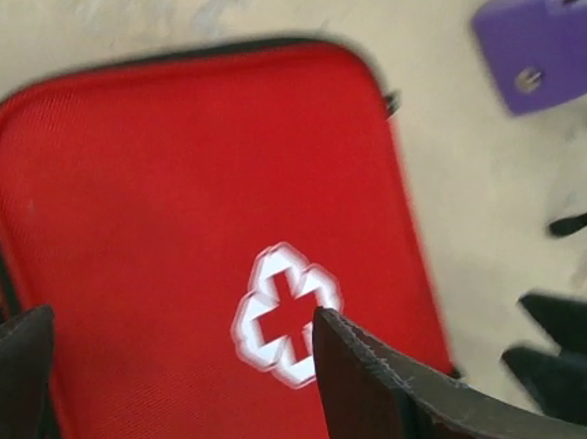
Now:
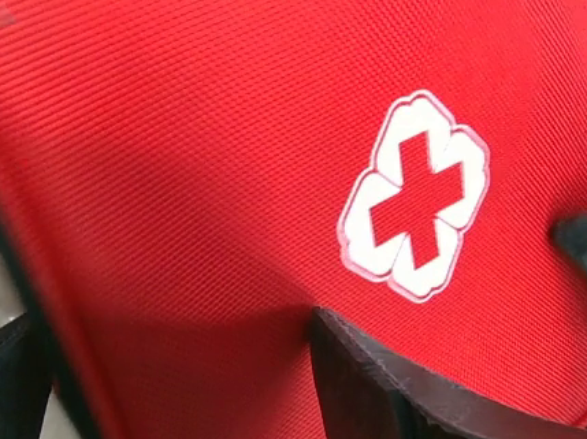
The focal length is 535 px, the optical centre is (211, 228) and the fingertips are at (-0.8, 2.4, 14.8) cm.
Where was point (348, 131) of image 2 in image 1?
[231, 268]
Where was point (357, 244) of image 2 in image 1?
[248, 342]
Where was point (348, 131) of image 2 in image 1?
[231, 268]
